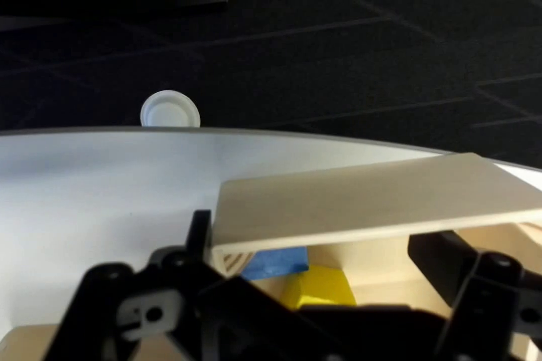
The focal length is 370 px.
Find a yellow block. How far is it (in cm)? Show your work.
Pixel: (316, 286)
Opposite edges: (284, 288), (348, 283)
Span in pixels = √((348 − 284)² + (288 − 283)²) = 64 px
Actual span ≈ 3.9 cm
Distance = focal length × actual span ÷ span in pixels = 370 × 3.9 ÷ 64 = 22.5 cm
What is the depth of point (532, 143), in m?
1.015
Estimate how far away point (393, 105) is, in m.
0.959
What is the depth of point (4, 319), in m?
0.237
